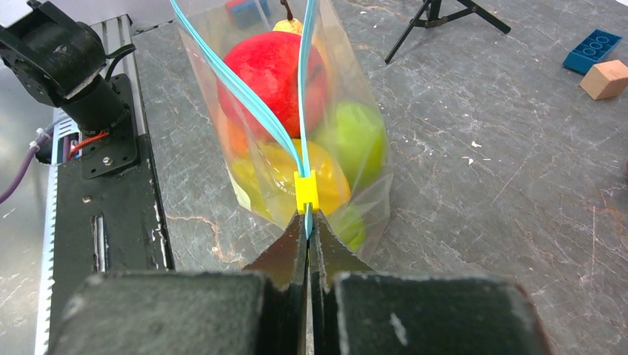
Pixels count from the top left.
Checking: how far is the spot at <571, 156> from my camera right now?
a: 6.8 inches
b: 13.3 inches
Answer: b
Looking at this photo, what's the depth of the spot at <80, 55>?
a: 13.6 inches
b: 7.4 inches
Answer: a
I want to know how far the spot at <130, 242> is from the camera.
a: 13.5 inches
b: 26.8 inches
Answer: a
The spot at <532, 100> — depth?
a: 9.5 inches
b: 24.4 inches
c: 5.9 inches
d: 15.2 inches
Answer: d
How far are the spot at <532, 100> and the spot at <571, 156> from each other?
a: 7.1 inches
b: 14.5 inches
c: 3.5 inches
d: 29.7 inches
Answer: c
Distance of the spot at <398, 44> relative to the spot at <130, 242>?
a: 29.9 inches
b: 16.6 inches
Answer: b
Please tell me the depth of the spot at <398, 44> as seen from the camera.
a: 8.6 inches
b: 17.6 inches
c: 36.0 inches
d: 4.2 inches
Answer: b
Depth of the spot at <603, 149> from the viewer?
a: 4.3 inches
b: 13.3 inches
c: 23.4 inches
d: 7.6 inches
Answer: b
